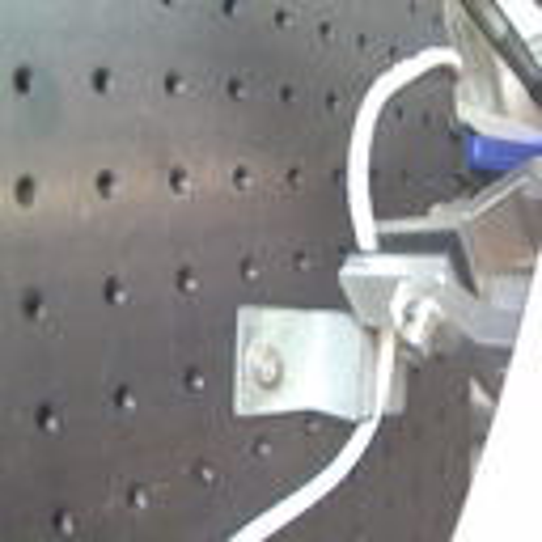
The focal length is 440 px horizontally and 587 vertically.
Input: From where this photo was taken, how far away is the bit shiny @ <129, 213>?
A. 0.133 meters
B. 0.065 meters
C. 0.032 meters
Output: A
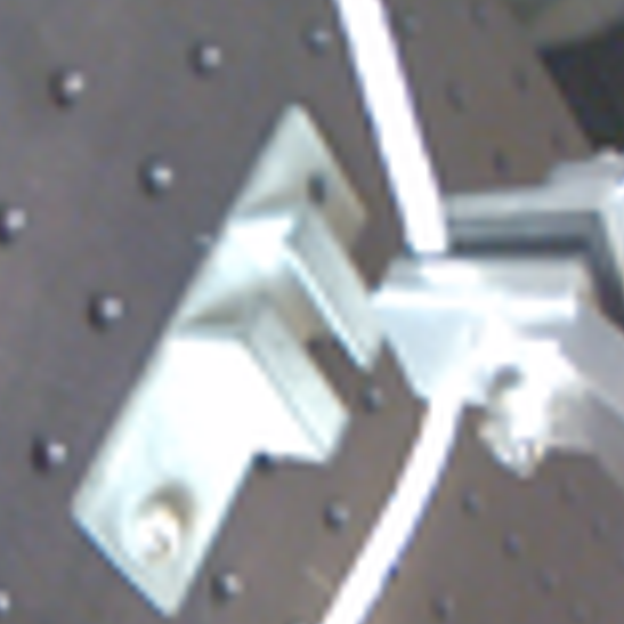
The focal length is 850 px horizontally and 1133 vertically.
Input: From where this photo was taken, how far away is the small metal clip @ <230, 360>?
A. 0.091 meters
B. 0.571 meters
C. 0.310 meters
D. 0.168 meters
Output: D
